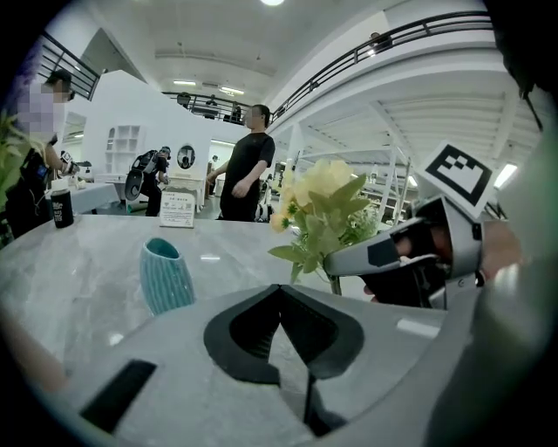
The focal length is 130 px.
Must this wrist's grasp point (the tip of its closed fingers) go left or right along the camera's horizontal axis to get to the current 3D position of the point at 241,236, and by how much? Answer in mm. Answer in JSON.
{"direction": "left", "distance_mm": 139}

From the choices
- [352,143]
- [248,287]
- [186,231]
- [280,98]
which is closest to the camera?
[248,287]

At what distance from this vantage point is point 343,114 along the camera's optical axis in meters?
1.989

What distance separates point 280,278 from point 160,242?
0.775 ft

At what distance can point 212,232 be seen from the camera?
16.36 inches

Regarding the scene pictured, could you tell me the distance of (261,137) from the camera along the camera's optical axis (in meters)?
1.017

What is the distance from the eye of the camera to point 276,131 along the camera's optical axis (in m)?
3.624

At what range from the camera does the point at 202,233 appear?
394mm

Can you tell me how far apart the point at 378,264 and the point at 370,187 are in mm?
1578

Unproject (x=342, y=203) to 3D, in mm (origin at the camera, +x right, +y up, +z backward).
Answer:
(73, 18, -144)

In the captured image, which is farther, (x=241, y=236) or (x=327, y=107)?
(x=327, y=107)

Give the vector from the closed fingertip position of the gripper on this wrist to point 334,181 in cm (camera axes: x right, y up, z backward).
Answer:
(5.7, 9.8, -3.4)

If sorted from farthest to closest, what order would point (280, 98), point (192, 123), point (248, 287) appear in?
point (280, 98) → point (192, 123) → point (248, 287)

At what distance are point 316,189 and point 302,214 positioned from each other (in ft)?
0.116

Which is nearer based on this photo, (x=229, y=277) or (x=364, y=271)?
(x=364, y=271)

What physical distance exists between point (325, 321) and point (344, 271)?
0.065 metres

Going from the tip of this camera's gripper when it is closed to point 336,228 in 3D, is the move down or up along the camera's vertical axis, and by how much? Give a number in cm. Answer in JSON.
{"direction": "up", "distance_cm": 4.3}

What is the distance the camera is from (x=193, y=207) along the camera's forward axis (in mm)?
411

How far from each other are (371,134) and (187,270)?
3991 millimetres

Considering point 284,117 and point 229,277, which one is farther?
point 284,117

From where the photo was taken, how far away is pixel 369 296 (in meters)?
0.245

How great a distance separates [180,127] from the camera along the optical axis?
2333 millimetres

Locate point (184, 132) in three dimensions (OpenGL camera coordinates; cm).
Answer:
(-226.9, 209.6, -241.5)

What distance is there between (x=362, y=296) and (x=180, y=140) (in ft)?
12.768

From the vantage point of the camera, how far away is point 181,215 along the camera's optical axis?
38.9 cm

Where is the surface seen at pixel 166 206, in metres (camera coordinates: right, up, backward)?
(-0.379, 0.044, -0.363)

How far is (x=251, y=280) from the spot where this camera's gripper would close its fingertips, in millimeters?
170
